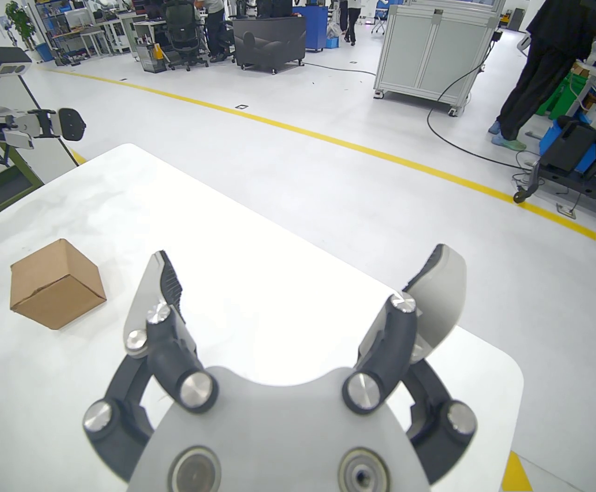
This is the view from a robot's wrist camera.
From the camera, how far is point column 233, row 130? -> 192.8 centimetres
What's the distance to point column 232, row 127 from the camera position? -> 197.1 centimetres
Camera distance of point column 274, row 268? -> 36.6 centimetres
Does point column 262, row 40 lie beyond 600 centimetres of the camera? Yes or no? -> No
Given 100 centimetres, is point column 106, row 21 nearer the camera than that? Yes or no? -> No
